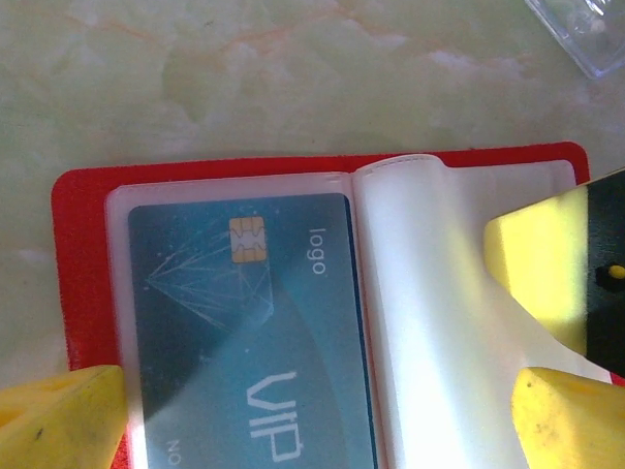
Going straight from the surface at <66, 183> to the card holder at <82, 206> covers 0.7cm.
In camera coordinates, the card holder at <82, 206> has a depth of 9.8cm.
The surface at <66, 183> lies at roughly 9.8cm from the camera.
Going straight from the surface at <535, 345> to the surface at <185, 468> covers 9.7cm.
